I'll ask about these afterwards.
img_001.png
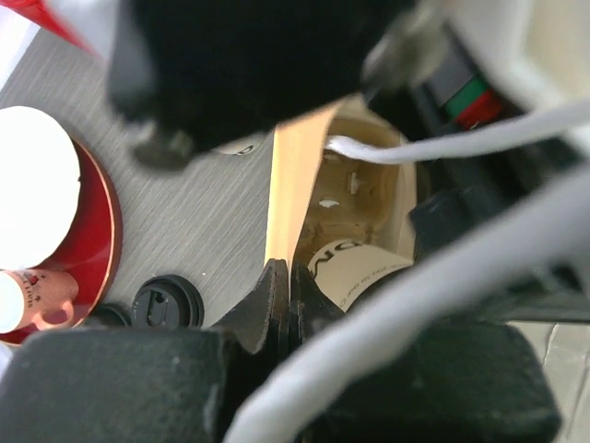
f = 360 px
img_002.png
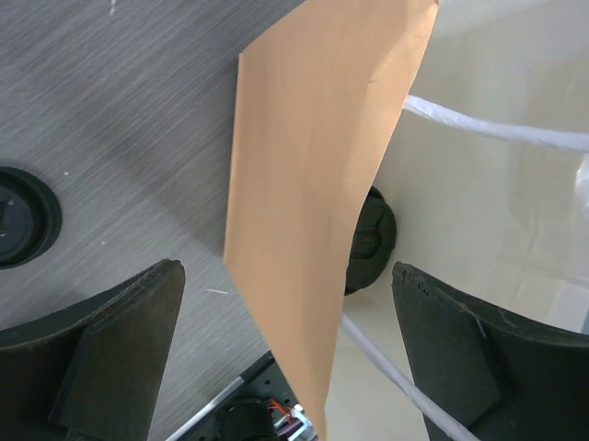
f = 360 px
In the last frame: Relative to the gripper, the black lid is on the left.
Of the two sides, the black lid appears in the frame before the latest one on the left.
